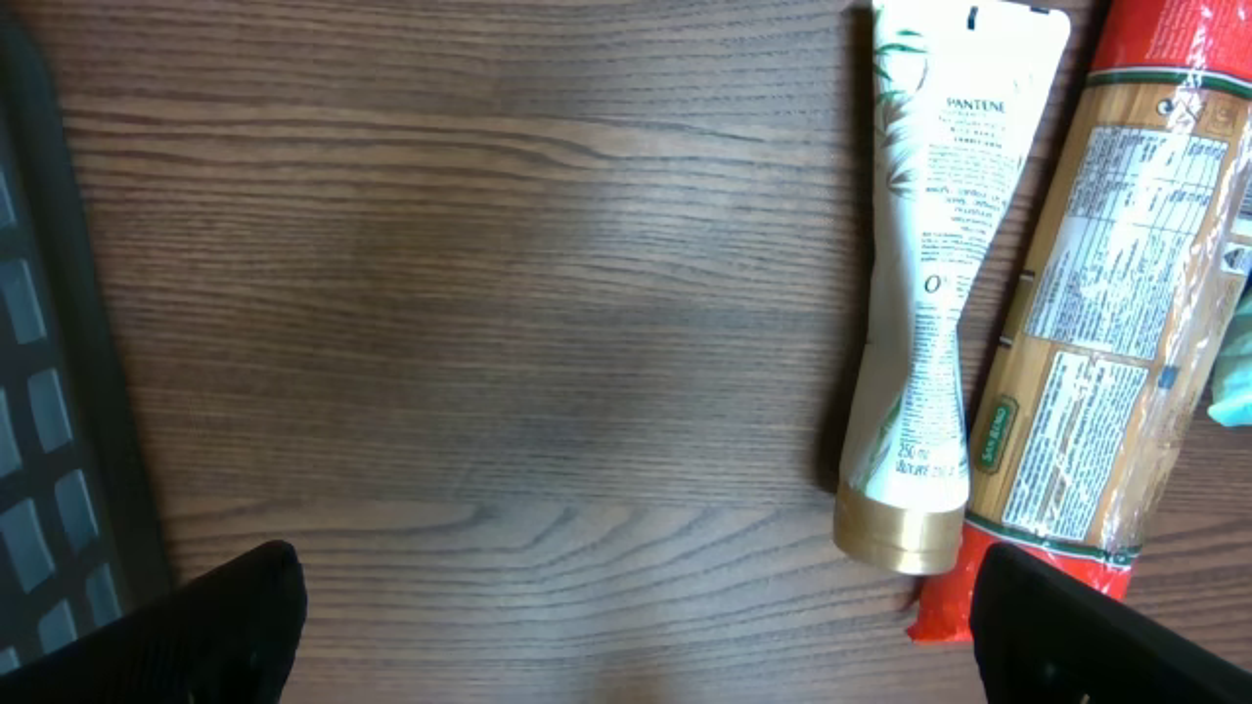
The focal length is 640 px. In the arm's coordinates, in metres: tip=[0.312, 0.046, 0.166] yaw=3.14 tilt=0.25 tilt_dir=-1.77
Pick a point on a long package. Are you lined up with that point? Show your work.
Long package: pixel (1131, 280)
Spot straight below the gripper: (606, 345)
Offset right in the picture ≈ 0.196 m
Offset up in the picture ≈ 0.032 m
Picture right, in the arm's axes = (cos(yaw), sin(yaw)) = (cos(3.14), sin(3.14)) = (-1.000, 0.002)
Picture up, in the arm's axes = (-sin(yaw), cos(yaw)) = (-0.002, -1.000)
Move = offset right × picture right + offset up × picture up = 0.196 × (-1.000, 0.002) + 0.032 × (-0.002, -1.000) = (-0.196, -0.032) m
Goal = tip + move = (0.312, 0.046) + (-0.196, -0.032) = (0.116, 0.014) m
Distance to move = √((-0.196)² + (-0.032)²) = 0.199 m
Lined up (within 0.02 m)? 0.199 ≥ 0.02, so no
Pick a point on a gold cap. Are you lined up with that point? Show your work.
Gold cap: pixel (902, 538)
Spot straight below the gripper: (606, 345)
Offset right in the picture ≈ 0.109 m
Offset up in the picture ≈ -0.062 m
Picture right, in the arm's axes = (cos(yaw), sin(yaw)) = (cos(3.14), sin(3.14)) = (-1.000, 0.002)
Picture up, in the arm's axes = (-sin(yaw), cos(yaw)) = (-0.002, -1.000)
Move = offset right × picture right + offset up × picture up = 0.109 × (-1.000, 0.002) + (-0.062) × (-0.002, -1.000) = (-0.109, 0.062) m
Goal = tip + move = (0.312, 0.046) + (-0.109, 0.062) = (0.203, 0.108) m
Distance to move = √((-0.109)² + 0.062²) = 0.125 m
Lined up (within 0.02 m)? 0.125 ≥ 0.02, so no
